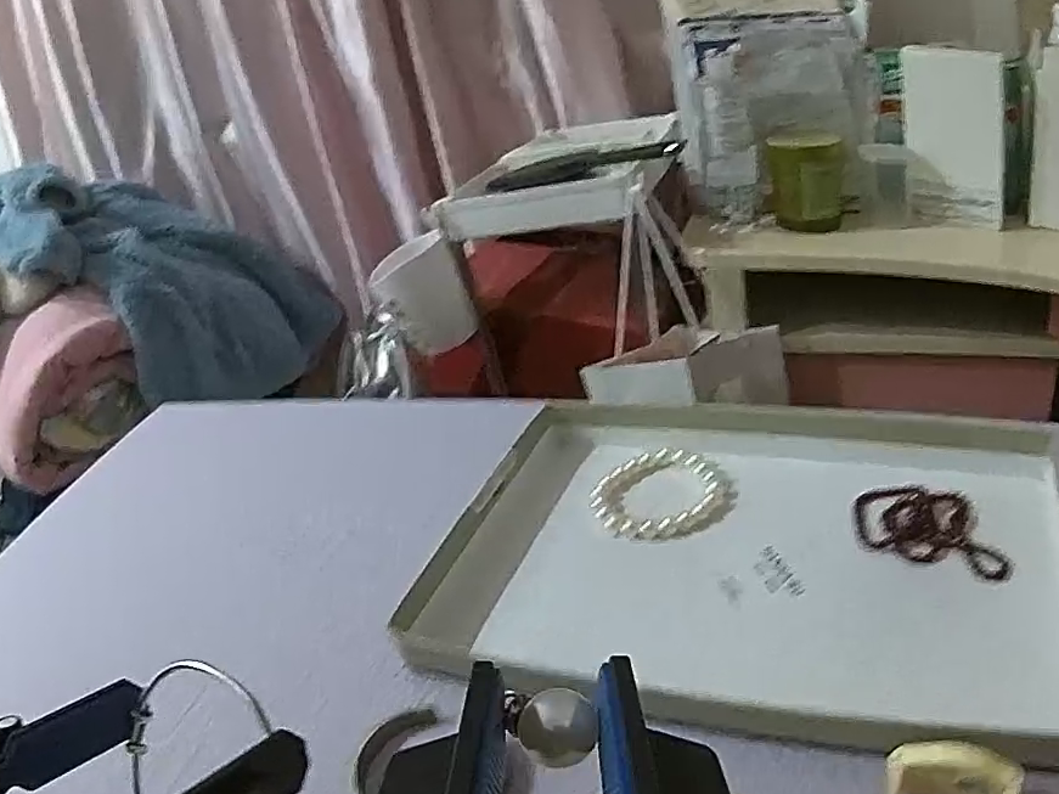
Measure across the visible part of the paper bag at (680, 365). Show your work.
True size ≈ 19.4 cm
Edges: (592, 365), (784, 365)
Size in pixels = 784 − 592 = 192 px
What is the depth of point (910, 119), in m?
0.634
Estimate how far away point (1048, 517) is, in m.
0.316
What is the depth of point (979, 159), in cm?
61.5
